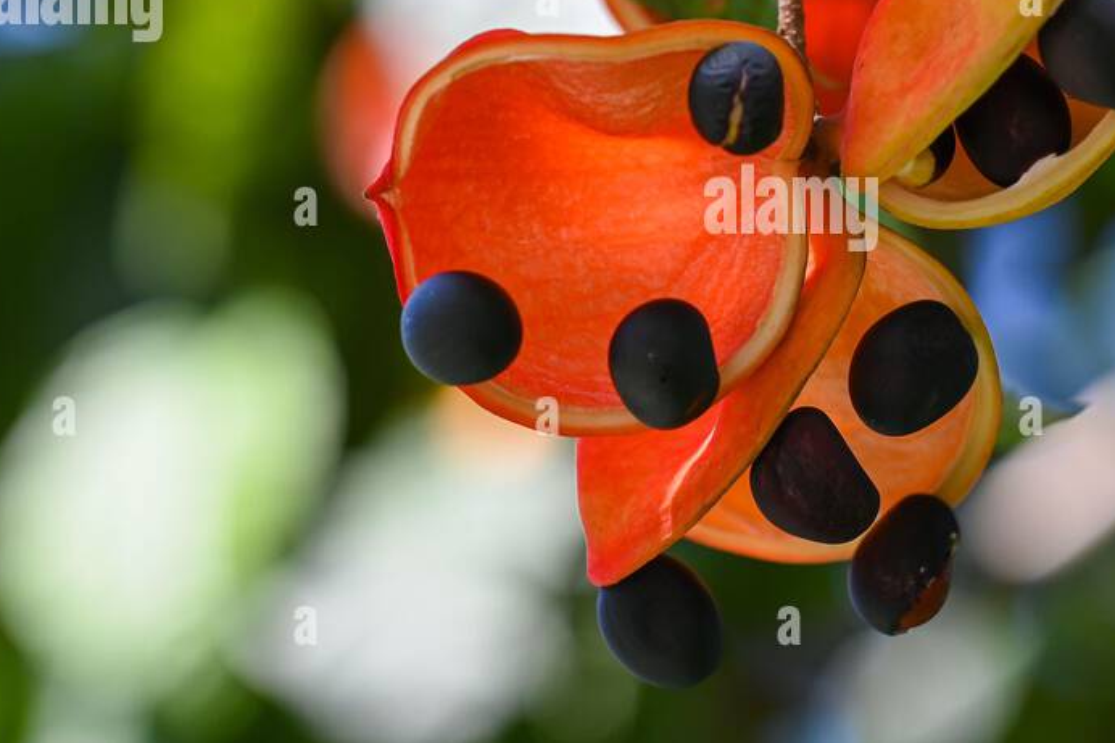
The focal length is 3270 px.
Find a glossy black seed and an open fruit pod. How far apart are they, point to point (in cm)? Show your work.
Glossy black seed: at (904, 564), depth ≈ 45.1 cm
Open fruit pod: at (595, 219), depth ≈ 45.5 cm
Gap in the image plane ≈ 6.4 cm
Depth gap = 45.5 - 45.1 = 0.4 cm
Straight-line distance = √(gap in the image plane² + depth gap²) = √(6.4² + 0.4²) = 6.4 cm
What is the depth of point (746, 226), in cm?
43.9
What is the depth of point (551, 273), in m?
0.451
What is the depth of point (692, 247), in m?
0.448
